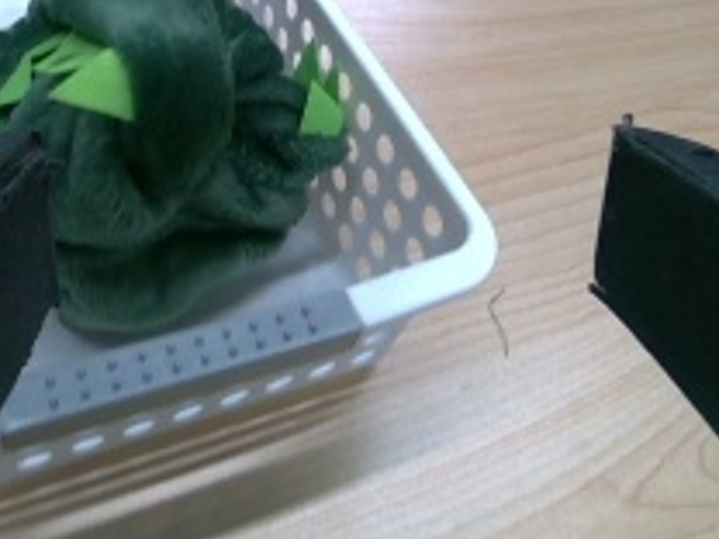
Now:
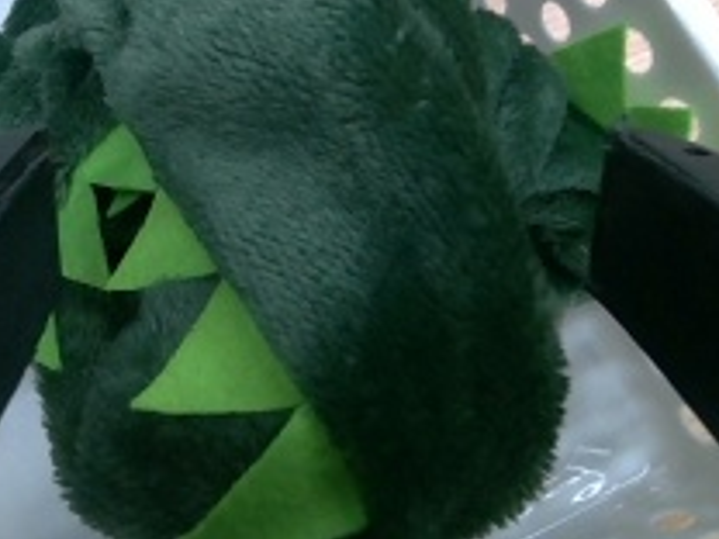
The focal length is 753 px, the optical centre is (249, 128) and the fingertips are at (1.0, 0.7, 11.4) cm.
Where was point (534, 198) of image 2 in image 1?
[258, 102]
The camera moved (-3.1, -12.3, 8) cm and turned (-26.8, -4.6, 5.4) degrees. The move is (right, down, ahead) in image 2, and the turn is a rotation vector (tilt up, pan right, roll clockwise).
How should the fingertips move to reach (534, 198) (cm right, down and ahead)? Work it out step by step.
Same point in image 1: (258, 102)
Lens distortion: small
With the camera's turn undone = (258, 102) rotated by (26.8, 4.6, -5.4) degrees = (304, -290)
Parallax in y = -290 - 198 = -488 px
Pixels from centre = -290 - 128 = -418 px
Depth = (focal length * move down - pixels from centre * move ahead) / parallax = (753 * (-12.3) - (-418) * 8) / (-488) = (-9261.9 - (-3344)) / (-488) = -5917.9 / (-488) = 12.1 cm
Right of the camera = (x - centre x) * depth / focal length = (534 - 249) * 12.1 / 753 = 4.6 cm
Down from the camera = (y - centre y) * depth / focal length = (198 - 128) * 12.1 / 753 = 1.1 cm
Offset = (right, down, depth) - fingertips = (4.6, 1.1, 12.1) - (1.0, 0.7, 11.4) = (3.6, 0.4, 0.7) cm
Between the fingers? maybe
